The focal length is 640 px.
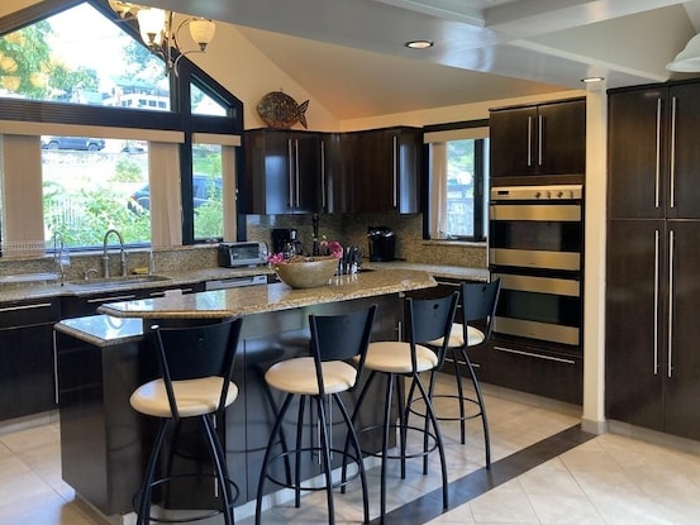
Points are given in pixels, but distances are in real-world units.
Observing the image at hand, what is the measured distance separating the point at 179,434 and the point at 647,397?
293cm

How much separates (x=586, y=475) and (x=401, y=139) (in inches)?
130

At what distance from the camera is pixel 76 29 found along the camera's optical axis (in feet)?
16.5

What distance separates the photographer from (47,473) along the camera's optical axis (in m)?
3.67

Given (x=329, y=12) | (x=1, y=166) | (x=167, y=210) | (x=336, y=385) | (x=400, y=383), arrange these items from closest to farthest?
(x=329, y=12) < (x=336, y=385) < (x=400, y=383) < (x=1, y=166) < (x=167, y=210)

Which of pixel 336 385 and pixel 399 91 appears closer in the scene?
pixel 336 385

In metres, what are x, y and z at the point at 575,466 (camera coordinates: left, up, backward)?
(-1.32, -1.20, -3.80)

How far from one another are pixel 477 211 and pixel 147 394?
3.72 metres

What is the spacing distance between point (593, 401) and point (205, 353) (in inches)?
115

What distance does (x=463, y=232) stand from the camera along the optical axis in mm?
5811

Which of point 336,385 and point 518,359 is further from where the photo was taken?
point 518,359

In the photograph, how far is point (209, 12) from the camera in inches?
94.8

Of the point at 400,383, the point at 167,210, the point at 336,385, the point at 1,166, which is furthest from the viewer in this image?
the point at 167,210

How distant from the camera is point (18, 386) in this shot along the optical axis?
4281 millimetres

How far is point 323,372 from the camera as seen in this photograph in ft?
9.73

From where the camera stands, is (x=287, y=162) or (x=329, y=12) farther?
(x=287, y=162)

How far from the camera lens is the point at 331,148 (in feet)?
20.4

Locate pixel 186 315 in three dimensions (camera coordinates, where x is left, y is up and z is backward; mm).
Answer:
(721, -234, -2787)

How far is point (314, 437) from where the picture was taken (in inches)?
135

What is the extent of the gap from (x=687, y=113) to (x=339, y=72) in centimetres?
300

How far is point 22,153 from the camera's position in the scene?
479cm

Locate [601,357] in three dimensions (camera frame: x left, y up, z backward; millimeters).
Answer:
(-1690, -636, -4326)

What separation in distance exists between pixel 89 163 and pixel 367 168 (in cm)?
249
